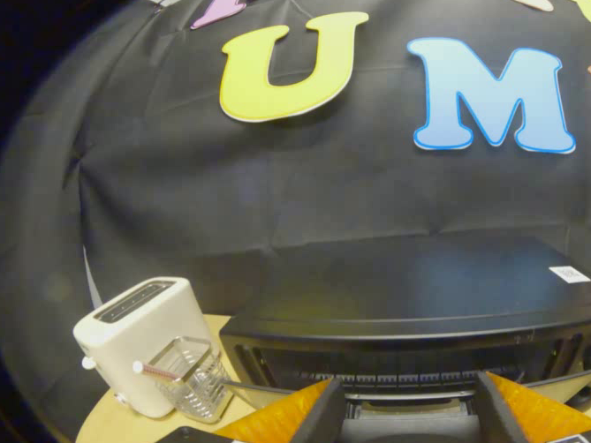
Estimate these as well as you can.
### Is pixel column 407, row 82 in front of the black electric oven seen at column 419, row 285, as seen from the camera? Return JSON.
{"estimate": false}

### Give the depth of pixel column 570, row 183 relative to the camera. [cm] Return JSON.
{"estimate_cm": 34.5}

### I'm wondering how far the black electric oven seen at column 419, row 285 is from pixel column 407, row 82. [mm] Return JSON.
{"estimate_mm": 433}

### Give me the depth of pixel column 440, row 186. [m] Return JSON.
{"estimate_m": 0.451}

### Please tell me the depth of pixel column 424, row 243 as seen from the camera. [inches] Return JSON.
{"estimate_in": 14.2}

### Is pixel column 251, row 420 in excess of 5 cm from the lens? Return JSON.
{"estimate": true}

